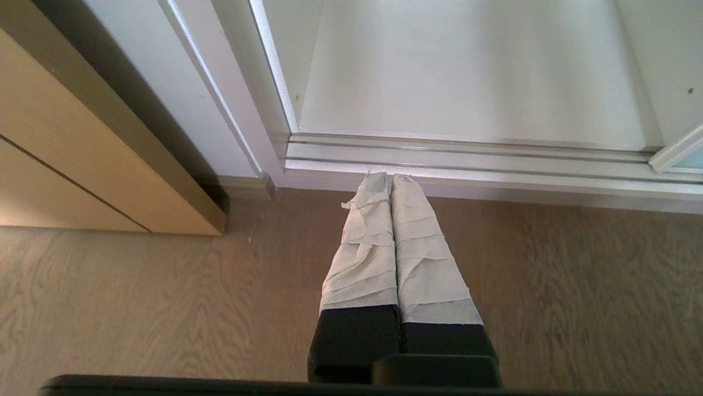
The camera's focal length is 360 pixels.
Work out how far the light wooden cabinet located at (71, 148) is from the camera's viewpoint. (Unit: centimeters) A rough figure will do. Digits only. 44
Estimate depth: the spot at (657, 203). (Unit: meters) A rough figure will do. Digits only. 0.74
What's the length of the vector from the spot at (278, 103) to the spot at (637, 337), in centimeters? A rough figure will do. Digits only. 80
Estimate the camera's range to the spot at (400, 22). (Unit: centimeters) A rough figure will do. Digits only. 90
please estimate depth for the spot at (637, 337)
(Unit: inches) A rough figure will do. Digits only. 25
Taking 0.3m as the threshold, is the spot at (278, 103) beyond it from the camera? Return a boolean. true
